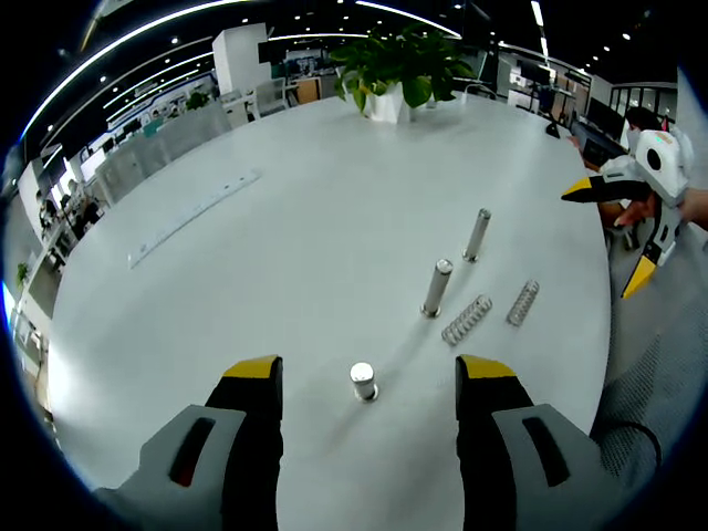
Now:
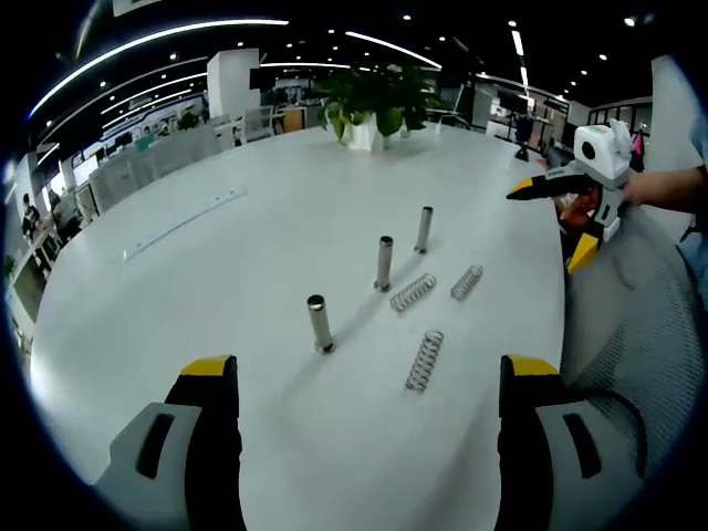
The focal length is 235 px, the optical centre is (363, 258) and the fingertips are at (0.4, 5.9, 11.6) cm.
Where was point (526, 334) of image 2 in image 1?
[575, 367]
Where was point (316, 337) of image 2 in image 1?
[358, 388]
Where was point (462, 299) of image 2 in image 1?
[519, 325]
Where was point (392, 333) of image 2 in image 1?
[444, 373]
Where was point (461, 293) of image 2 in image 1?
[518, 318]
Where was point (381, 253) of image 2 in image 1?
[434, 280]
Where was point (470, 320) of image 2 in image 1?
[527, 353]
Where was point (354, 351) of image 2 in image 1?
[401, 398]
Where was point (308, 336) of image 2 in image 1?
[348, 380]
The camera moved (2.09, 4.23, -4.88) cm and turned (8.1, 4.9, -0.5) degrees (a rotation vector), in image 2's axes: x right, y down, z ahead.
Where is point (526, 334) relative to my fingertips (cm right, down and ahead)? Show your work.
In image 1: (575, 367)
Lens distortion: too large to triangulate
Estimated depth ≈ 18.0 cm
Right of the camera ≈ 15.9 cm
Down from the camera ≈ 7.4 cm
From the fingertips = (right, down, depth) - fingertips = (15.9, 7.4, 18.0) - (0.4, 5.9, 11.6) = (15.5, 1.5, 6.4) cm
Would the fingertips close on that exact spot? no
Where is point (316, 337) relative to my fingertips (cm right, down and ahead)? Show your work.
In image 1: (358, 388)
Lens distortion: too large to triangulate
Estimated depth ≈ 16.4 cm
Right of the camera ≈ -3.4 cm
Down from the camera ≈ 5.9 cm
From the fingertips = (right, down, depth) - fingertips = (-3.4, 5.9, 16.4) - (0.4, 5.9, 11.6) = (-3.8, 0.0, 4.8) cm
Would the fingertips close on that exact spot? no
